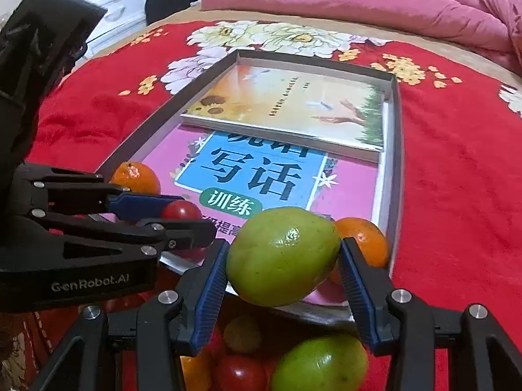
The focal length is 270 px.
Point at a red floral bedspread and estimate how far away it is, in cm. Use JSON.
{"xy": [486, 219], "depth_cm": 18.2}
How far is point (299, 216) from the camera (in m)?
0.110
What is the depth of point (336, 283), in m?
0.150
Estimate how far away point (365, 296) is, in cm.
7.7
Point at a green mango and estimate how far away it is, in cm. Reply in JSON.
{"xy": [284, 256], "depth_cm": 9.7}
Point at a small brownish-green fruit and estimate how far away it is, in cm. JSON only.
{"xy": [242, 335], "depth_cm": 12.7}
